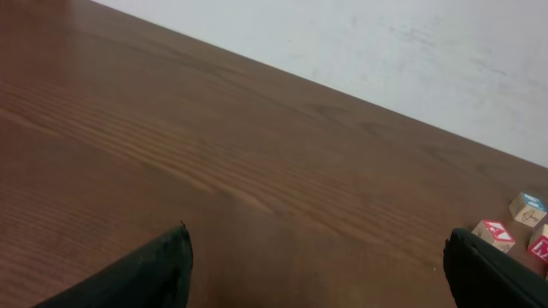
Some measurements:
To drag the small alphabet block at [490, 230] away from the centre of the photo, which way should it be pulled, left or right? right
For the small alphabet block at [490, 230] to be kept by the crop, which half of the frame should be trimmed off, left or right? left
